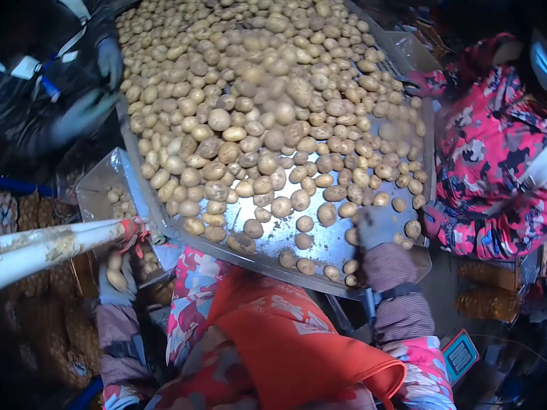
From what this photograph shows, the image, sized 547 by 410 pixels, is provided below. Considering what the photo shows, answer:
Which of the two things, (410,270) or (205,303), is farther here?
(205,303)

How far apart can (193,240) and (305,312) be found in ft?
0.995

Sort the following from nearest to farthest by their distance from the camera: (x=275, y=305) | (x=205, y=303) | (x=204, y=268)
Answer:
(x=275, y=305)
(x=205, y=303)
(x=204, y=268)

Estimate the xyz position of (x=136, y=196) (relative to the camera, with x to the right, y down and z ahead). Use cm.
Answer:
(-37.9, -2.5, 48.9)

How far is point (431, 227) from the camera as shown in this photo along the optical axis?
1.571 feet

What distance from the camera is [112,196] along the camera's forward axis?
645 mm

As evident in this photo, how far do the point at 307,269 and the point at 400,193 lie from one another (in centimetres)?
38.1

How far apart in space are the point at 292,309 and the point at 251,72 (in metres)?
0.545

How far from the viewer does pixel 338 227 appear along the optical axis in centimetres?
56.1

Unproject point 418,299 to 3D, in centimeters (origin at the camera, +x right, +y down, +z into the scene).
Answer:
(28.2, 18.7, 30.9)

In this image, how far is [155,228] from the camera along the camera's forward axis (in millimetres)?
462

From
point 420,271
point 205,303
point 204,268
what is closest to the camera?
point 205,303

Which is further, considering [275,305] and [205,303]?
[205,303]

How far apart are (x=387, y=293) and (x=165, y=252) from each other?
56.4 centimetres

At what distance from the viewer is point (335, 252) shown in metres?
0.558

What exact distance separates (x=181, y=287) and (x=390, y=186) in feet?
2.223

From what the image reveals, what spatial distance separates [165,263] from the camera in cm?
49.4

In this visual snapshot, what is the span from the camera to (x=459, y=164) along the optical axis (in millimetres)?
395

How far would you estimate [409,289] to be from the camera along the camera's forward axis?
0.346 meters

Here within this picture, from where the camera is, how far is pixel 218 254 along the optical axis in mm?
484

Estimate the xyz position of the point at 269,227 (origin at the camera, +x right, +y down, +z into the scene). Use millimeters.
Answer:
(-11, 58, 538)

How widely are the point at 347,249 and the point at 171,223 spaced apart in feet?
1.597

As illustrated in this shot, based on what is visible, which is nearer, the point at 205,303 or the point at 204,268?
the point at 205,303
